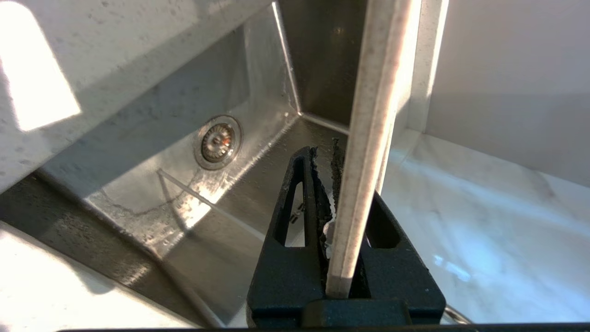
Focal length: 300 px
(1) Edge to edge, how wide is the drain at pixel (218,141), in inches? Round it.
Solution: 4
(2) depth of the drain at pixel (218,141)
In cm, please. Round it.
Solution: 60
